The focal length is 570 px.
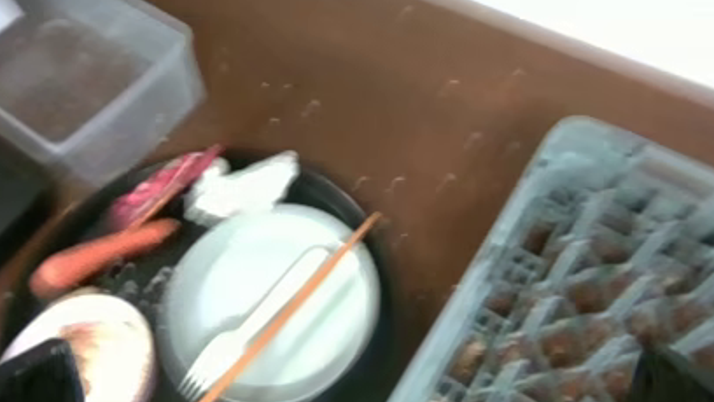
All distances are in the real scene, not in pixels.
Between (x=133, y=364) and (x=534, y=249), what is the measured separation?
36.9 centimetres

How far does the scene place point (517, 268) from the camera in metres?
0.519

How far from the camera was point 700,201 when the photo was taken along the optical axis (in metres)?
0.483

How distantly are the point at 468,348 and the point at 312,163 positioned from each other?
25.0cm

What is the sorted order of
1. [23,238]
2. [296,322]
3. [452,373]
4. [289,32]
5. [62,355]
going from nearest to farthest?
[62,355] → [452,373] → [296,322] → [23,238] → [289,32]

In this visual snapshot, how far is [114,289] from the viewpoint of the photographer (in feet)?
1.792

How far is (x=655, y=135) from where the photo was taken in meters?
0.603

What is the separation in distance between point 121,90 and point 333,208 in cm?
32.1

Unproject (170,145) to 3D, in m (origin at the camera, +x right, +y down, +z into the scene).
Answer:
(-0.210, -0.063, 0.635)

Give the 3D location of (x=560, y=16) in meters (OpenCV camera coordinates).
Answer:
(0.243, -0.221, 0.667)

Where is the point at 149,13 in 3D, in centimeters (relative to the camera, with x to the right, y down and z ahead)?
(-22.7, -20.6, 60.3)

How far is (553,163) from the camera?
50.8 centimetres

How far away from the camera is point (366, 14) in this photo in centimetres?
72.4

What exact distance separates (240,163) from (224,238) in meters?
0.089

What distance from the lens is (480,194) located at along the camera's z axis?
579mm

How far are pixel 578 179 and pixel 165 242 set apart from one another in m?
0.405

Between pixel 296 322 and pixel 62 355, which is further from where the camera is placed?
pixel 296 322

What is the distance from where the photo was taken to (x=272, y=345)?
1.656 ft

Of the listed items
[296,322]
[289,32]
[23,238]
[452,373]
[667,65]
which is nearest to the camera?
[452,373]

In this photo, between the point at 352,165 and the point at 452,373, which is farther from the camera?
the point at 352,165

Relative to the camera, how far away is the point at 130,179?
597 mm

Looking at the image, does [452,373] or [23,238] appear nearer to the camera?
[452,373]

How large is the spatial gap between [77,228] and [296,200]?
22.6cm
